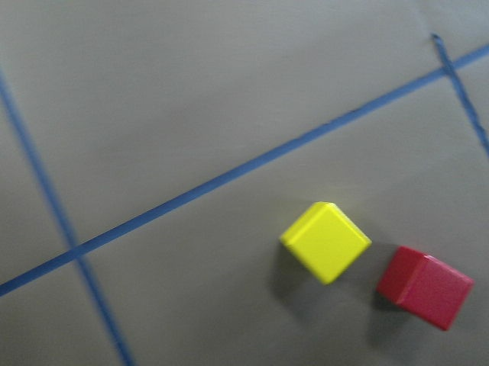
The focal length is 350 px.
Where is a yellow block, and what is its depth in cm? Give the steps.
Position in the image: (325, 240)
Endpoints: (302, 263), (347, 218)
Apparent size = sqrt((347 - 302)**2 + (263 - 218)**2) = 64 px
Actual size ~ 5.3 cm
Depth = focal length * actual size / apparent size = 350 * 5.3 / 64 = 29.0 cm
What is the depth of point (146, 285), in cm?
33.9
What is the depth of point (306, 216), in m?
0.320
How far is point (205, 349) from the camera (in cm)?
33.8
